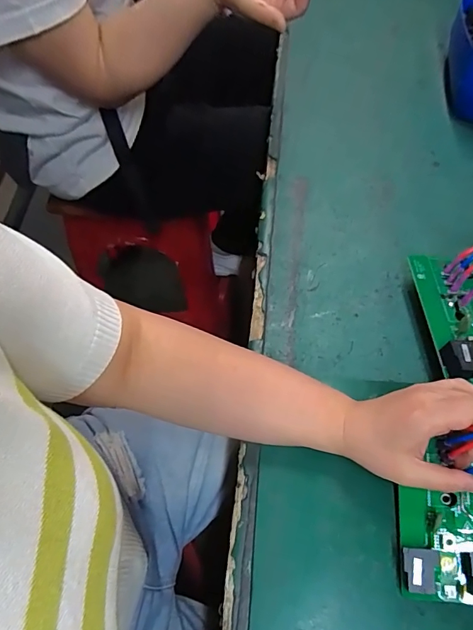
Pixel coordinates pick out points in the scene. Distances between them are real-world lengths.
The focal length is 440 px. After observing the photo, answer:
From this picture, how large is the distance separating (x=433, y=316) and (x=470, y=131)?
0.360 metres

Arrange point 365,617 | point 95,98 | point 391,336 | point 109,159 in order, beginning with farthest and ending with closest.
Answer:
point 109,159 → point 95,98 → point 391,336 → point 365,617

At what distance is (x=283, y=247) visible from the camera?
1.699 ft

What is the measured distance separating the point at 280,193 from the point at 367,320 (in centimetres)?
20.0

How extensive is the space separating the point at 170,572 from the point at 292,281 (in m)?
0.359

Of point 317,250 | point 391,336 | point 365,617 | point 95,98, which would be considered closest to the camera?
point 365,617

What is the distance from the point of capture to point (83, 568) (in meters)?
0.240

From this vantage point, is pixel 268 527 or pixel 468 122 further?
pixel 468 122

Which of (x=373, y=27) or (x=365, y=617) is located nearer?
(x=365, y=617)

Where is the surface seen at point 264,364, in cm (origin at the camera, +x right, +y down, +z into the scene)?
(2.7, 4.6, 37.9)

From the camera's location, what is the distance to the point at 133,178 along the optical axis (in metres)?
0.779

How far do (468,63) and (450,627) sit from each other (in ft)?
2.143

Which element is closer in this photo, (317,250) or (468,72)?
(317,250)

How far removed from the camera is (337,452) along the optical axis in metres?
0.352

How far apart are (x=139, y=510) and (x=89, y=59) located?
21.71 inches

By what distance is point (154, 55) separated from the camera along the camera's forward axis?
2.100ft

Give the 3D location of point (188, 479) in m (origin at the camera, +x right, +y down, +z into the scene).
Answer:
(-0.058, 0.211, 0.534)

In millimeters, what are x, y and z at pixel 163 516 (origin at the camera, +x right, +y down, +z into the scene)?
(-86, 245, 503)

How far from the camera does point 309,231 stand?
531 mm

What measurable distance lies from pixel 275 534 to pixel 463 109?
2.030 feet

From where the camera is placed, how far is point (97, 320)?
32.3 centimetres

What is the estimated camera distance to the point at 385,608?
306mm

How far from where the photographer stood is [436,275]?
461mm
